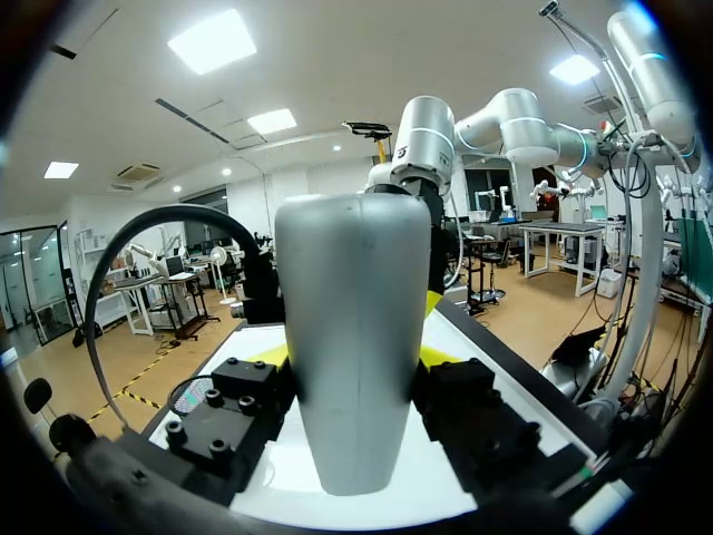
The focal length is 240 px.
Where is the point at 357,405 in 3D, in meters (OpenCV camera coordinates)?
(0.000, 0.056, 0.079)

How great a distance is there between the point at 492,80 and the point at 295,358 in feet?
11.278

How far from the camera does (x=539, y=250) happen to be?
410.7 centimetres

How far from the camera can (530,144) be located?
1.170ft

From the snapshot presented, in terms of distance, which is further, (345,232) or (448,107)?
(448,107)

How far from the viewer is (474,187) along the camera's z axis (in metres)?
5.102

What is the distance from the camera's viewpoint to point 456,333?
0.476 meters

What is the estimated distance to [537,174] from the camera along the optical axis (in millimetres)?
4639

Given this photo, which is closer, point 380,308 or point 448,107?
point 380,308

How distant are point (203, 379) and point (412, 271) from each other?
0.511 m

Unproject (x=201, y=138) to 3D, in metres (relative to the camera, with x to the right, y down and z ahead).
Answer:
(-2.259, -1.778, 2.545)

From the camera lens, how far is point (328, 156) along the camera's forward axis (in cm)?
474.3

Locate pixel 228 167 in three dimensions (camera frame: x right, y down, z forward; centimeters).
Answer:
(-257.9, -188.8, 402.1)

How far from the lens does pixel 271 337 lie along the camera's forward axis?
574mm

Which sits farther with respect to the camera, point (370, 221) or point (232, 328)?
point (232, 328)

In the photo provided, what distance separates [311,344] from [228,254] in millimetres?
4729

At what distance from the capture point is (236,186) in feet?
16.494

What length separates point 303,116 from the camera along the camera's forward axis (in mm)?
2838

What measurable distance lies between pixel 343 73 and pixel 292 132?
1645 millimetres

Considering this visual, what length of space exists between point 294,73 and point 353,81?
716 millimetres

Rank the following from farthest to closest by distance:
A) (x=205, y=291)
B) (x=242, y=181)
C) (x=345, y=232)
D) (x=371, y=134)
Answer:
1. (x=242, y=181)
2. (x=205, y=291)
3. (x=371, y=134)
4. (x=345, y=232)

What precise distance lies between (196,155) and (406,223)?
4381 millimetres

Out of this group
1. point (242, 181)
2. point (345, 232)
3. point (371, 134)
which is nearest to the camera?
point (345, 232)
